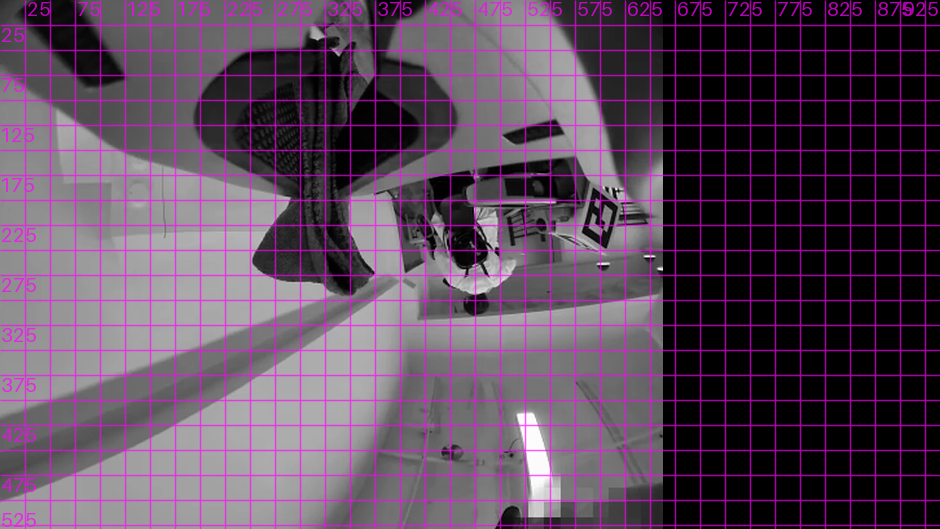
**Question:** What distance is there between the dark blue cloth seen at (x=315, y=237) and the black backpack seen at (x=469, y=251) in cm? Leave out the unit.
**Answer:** 148.9

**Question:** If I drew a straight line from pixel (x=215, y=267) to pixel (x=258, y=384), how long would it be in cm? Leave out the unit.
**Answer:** 52.2

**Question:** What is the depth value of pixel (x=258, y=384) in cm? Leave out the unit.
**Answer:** 63.6

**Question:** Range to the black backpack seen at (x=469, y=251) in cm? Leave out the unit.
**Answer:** 122.8

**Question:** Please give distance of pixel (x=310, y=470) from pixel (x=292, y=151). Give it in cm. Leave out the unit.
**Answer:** 132.0

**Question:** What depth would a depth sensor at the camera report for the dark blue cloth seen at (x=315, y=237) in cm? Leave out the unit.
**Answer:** 9.7

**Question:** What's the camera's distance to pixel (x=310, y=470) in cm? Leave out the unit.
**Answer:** 71.6

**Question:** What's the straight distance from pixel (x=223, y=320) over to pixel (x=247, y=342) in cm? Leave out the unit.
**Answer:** 16.6

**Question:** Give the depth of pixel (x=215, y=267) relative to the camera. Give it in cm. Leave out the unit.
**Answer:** 76.4

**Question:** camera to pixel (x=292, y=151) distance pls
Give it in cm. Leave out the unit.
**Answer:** 8.6

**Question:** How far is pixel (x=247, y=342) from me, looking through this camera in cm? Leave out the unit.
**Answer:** 82.0

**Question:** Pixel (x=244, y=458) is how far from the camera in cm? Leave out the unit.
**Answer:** 47.8

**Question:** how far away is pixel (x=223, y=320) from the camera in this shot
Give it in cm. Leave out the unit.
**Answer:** 74.3

